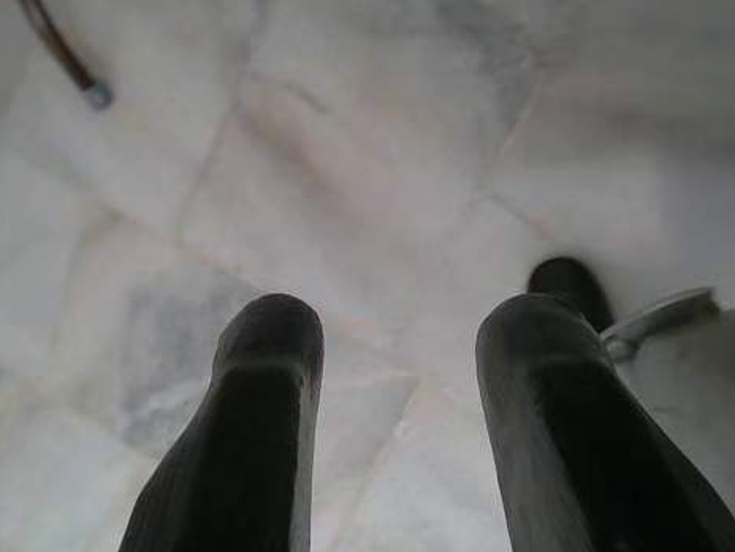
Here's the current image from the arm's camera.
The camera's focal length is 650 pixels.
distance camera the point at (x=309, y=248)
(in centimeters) Around 64.5 cm.
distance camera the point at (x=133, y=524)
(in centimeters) Around 6.6 cm.
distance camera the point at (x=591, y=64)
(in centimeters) Around 57.1 cm.
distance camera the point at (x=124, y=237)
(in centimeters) Around 70.0 cm.
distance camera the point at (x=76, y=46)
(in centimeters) Around 70.7 cm.
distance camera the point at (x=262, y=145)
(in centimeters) Around 65.0 cm.
